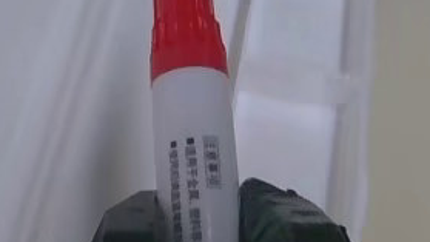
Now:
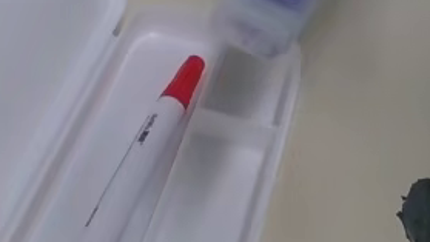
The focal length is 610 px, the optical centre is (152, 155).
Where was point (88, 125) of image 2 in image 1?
[86, 94]
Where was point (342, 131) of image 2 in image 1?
out of view
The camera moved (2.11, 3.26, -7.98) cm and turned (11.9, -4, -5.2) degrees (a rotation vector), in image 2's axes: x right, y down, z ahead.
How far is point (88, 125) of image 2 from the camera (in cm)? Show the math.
In image 1: (86, 94)
Lens distortion: small
Without the rotation = (86, 94) rotated by (-11.9, 4, 5.2) degrees = (129, 217)
Parallax in y = 217 - 125 = 92 px
Pixels from centre = 217 - 155 = 62 px
Depth = (focal length * move down - pixels from centre * move ahead) / parallax = (610 * 3.26 - 62 * (-7.98)) / 92 = (1988.6 - (-494.76)) / 92 = 2483.36 / 92 = 27.0 cm
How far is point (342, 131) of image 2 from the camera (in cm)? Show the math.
In image 1: out of view, so can't triangulate
Estimated depth: about 26.9 cm
